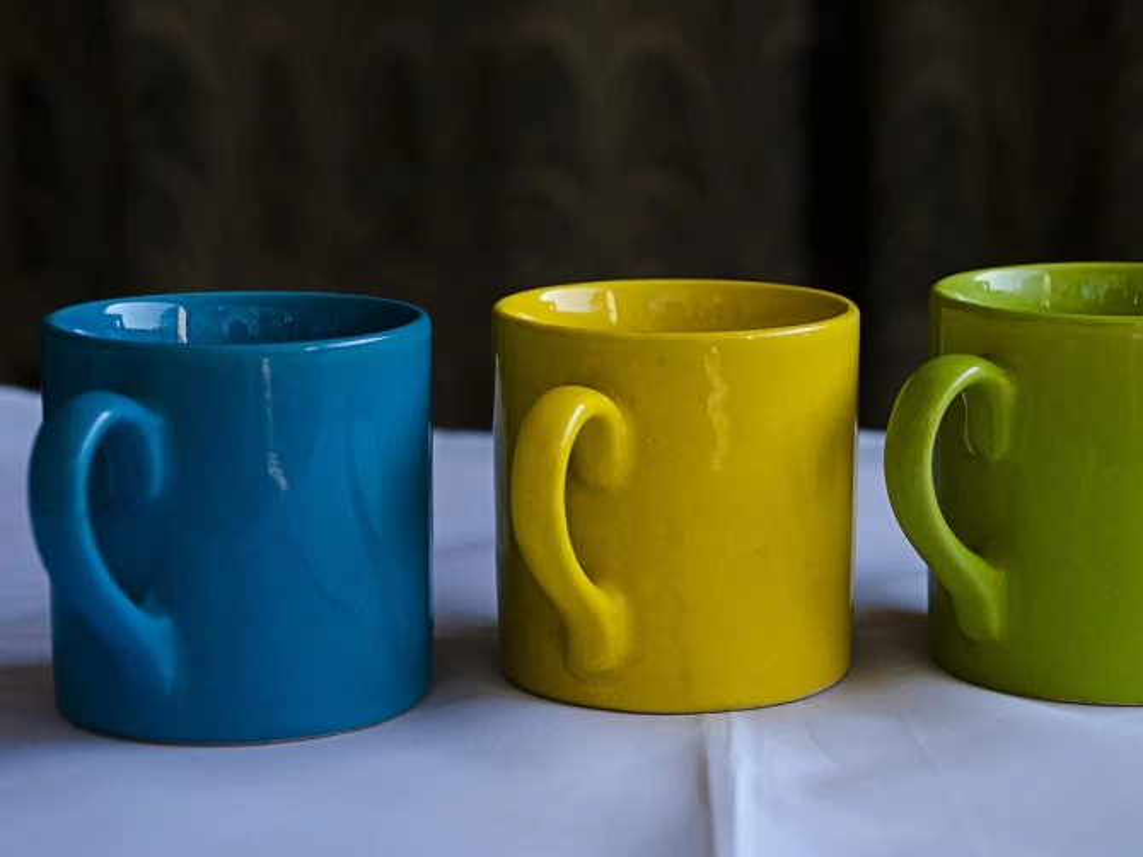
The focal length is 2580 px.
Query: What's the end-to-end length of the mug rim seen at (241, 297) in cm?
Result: 8.4 cm
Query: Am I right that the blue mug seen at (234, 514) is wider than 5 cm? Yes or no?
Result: yes
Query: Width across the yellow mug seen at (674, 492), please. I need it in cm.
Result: 7.7 cm
